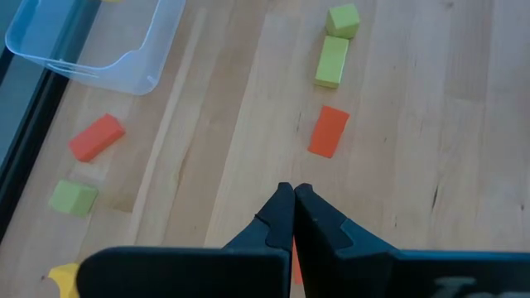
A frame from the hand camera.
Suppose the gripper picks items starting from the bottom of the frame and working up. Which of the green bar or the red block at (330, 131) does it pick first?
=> The red block.
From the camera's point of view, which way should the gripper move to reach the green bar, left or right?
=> Right.
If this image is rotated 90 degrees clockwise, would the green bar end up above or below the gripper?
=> Below.
